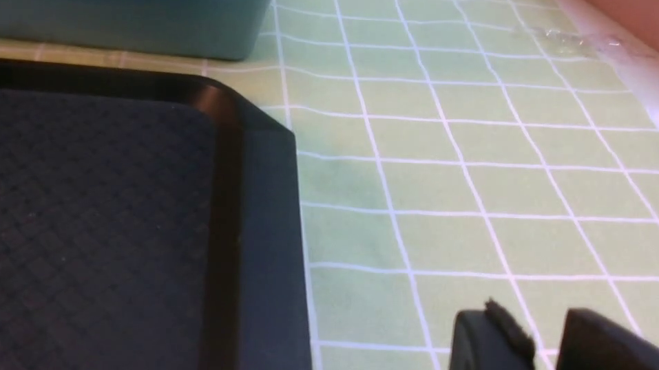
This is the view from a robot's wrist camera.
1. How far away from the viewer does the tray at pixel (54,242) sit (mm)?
246 millimetres from the camera.
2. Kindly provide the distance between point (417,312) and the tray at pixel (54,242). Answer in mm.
Best guess: 147 millimetres.
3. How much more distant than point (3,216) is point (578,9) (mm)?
I'd say 199 millimetres.
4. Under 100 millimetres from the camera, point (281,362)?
No.
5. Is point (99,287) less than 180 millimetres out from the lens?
No.
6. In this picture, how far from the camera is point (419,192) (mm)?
Somewhere near 296 millimetres.
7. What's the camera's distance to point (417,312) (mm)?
Looks like 247 millimetres.
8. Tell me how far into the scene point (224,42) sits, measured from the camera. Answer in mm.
346 millimetres from the camera.
